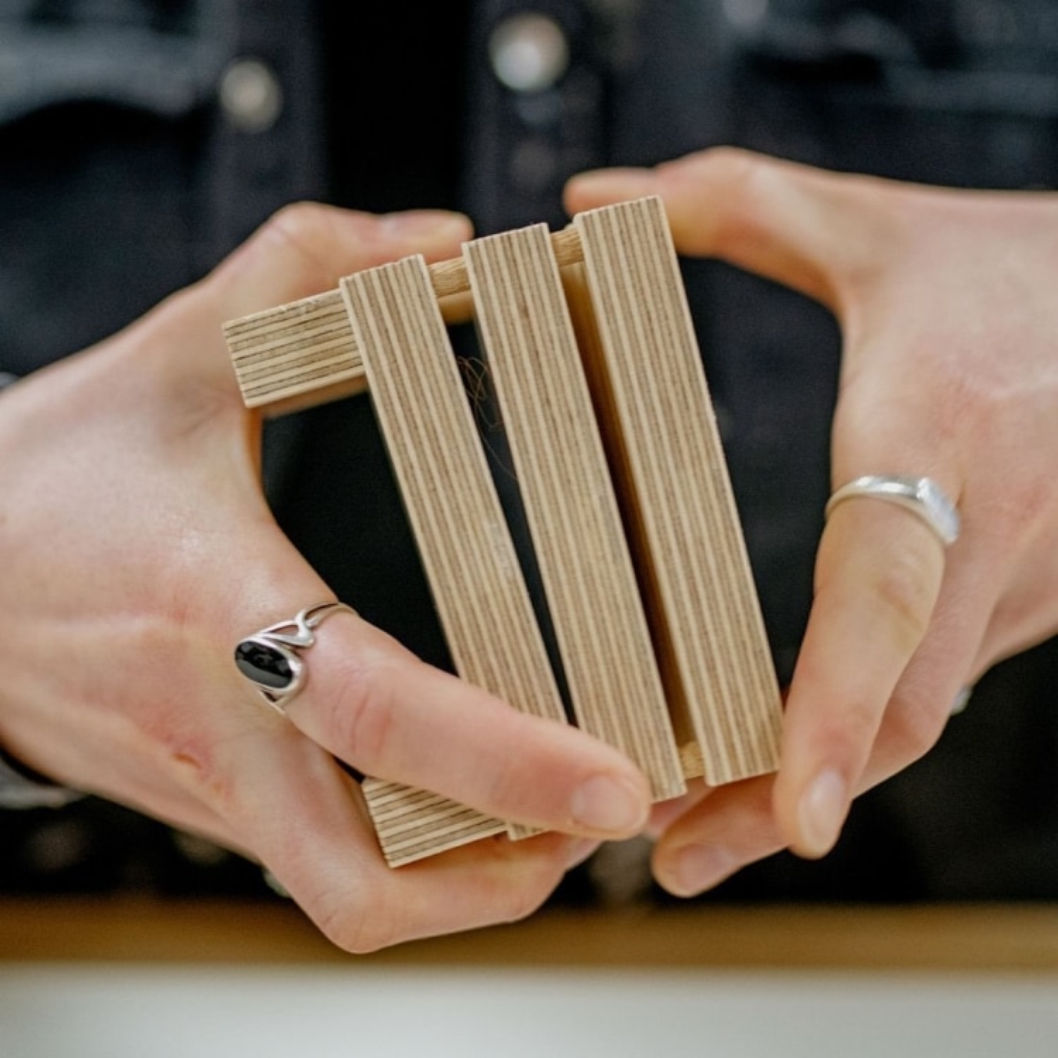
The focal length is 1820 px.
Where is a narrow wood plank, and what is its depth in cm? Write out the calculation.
Location: (443, 532)
Edge pixels: (409, 261), (485, 832)
Span in the image = √((485 - 409)² + (832 - 261)²) = 576 px
Real span ≈ 9.2 cm
Distance from the camera = focal length · real span / span in the image = 1820 · 9.2 / 576 = 29.1 cm
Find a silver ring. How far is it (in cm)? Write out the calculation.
Location: (907, 498)
Edge pixels: (842, 485), (958, 515)
Span in the image = √((958 - 842)² + (515 - 485)²) = 120 px
Real span ≈ 2.1 cm
Distance from the camera = focal length · real span / span in the image = 1820 · 2.1 / 120 = 31.9 cm
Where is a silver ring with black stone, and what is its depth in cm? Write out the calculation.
Location: (282, 653)
Edge pixels: (256, 689), (325, 603)
Span in the image = √((325 - 256)² + (689 - 603)²) = 110 px
Real span ≈ 1.8 cm
Distance from the camera = focal length · real span / span in the image = 1820 · 1.8 / 110 = 29.8 cm
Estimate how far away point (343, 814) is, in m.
0.311
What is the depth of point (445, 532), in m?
0.292
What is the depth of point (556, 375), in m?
0.288
